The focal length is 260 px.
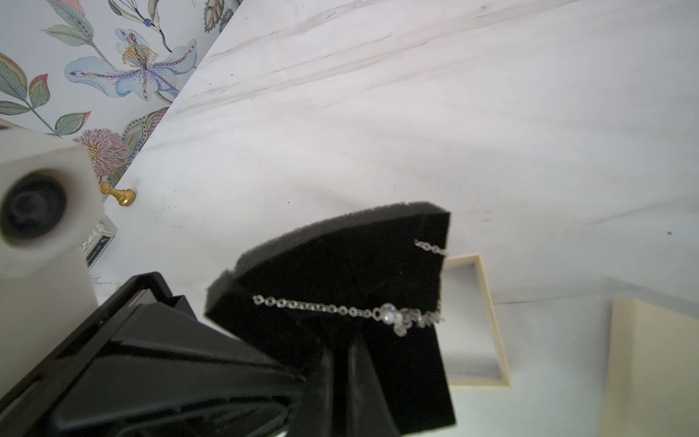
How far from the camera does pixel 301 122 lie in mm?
368

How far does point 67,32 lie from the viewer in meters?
0.383

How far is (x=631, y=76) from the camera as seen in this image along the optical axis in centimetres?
25.7

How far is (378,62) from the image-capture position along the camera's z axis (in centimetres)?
36.4

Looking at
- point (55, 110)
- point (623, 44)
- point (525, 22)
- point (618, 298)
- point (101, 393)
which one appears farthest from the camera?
point (55, 110)

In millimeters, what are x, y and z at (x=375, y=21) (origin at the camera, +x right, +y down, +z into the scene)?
(39, -284, 397)

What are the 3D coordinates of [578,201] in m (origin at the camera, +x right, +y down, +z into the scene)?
(0.193, -0.014, 0.233)

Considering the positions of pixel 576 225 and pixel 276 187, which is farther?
pixel 276 187

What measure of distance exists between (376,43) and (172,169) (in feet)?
1.240

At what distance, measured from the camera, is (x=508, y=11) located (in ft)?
1.070

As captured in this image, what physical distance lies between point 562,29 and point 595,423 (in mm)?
346

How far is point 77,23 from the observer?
390mm

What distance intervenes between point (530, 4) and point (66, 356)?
0.489 meters

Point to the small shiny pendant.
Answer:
(391, 317)

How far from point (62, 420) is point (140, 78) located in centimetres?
61.3

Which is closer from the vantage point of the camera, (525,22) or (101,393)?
(101,393)

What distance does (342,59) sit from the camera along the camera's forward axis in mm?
389

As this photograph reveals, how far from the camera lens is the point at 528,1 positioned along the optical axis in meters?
0.323
